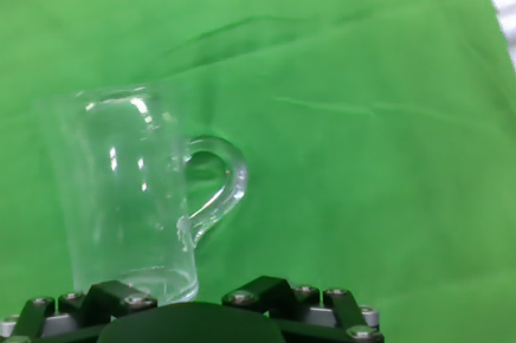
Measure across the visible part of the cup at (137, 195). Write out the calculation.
Physical span ≈ 12.5 cm
Endpoints: (64, 210), (246, 173)
Apparent span = sqrt((246 - 64)^2 + (210 - 173)^2) = 186 px
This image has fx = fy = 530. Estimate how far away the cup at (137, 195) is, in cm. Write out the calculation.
Depth = focal length * physical span / apparent span = 530 * 12.5 / 186 = 35.6 cm
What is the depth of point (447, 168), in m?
0.346
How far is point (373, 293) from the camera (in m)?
0.345
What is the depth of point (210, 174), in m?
0.357
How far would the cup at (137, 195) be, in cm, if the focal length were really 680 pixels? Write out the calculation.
Depth = focal length * physical span / apparent span = 680 * 12.5 / 186 = 45.7 cm
